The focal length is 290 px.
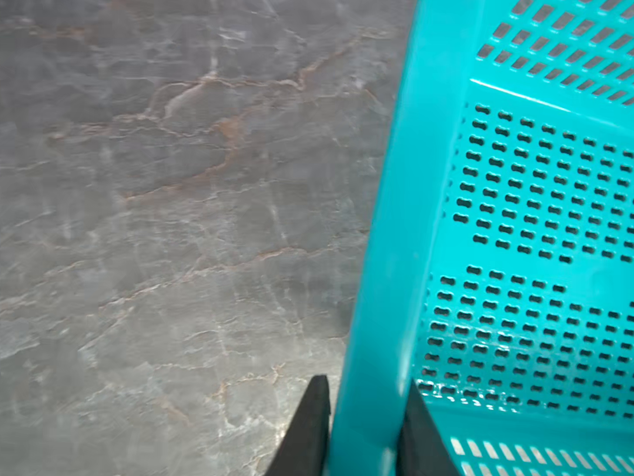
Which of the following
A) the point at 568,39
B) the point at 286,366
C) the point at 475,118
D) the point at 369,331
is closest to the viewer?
the point at 369,331

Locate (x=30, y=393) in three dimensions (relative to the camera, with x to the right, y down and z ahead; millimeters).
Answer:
(-156, 79, 186)

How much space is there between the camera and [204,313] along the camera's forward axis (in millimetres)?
182

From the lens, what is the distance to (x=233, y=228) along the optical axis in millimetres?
177

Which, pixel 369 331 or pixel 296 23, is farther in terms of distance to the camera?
pixel 296 23

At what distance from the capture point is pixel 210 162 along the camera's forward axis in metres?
0.17

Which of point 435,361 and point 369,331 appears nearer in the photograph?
point 369,331

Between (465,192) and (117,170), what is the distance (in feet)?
0.64

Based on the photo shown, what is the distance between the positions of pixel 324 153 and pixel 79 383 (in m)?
0.18

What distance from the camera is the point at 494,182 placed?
0.17 m

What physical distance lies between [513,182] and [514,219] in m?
0.02

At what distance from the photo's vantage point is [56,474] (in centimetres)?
19.1

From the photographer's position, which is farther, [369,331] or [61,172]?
[61,172]

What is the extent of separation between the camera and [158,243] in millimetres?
178

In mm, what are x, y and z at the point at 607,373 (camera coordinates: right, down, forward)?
(191, 83, 173)

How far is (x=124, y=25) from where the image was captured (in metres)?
0.17

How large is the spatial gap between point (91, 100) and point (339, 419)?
0.19m

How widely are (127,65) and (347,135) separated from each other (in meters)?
0.12

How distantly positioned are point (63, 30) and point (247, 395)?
21.2 cm

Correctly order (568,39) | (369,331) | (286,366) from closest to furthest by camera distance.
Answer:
(369,331), (568,39), (286,366)

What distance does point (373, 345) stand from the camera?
6.8 cm

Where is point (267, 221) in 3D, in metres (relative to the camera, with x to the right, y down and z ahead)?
(-0.028, -0.009, 0.176)

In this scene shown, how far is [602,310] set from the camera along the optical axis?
0.562 ft
